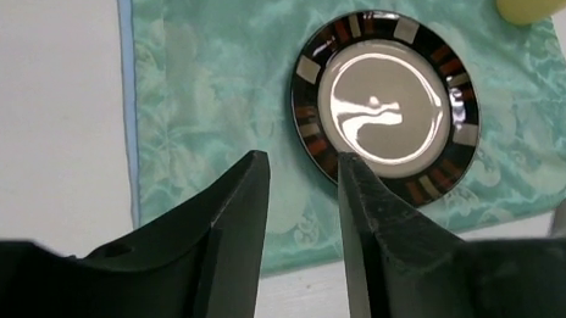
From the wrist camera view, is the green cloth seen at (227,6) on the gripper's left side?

yes

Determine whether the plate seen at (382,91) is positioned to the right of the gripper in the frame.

yes

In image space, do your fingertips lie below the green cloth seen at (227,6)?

yes

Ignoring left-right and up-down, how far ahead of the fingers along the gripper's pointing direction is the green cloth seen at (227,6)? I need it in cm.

32.8 centimeters

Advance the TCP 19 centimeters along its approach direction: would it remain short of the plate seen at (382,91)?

yes

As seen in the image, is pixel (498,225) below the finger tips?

yes

